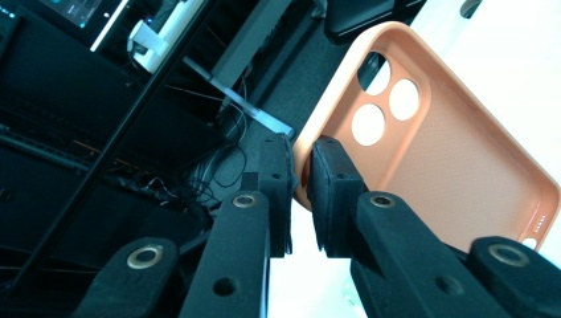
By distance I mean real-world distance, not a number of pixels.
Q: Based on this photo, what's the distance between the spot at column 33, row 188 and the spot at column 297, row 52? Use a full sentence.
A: The spot at column 297, row 52 lies at a distance from the spot at column 33, row 188 of about 1.45m.
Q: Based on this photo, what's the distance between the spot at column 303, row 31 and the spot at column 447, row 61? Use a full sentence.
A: The spot at column 447, row 61 lies at a distance from the spot at column 303, row 31 of about 1.61m.
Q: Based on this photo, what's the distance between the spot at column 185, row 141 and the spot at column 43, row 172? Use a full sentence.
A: The spot at column 43, row 172 lies at a distance from the spot at column 185, row 141 of about 0.71m.
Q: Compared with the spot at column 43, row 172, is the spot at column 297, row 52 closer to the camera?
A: nope
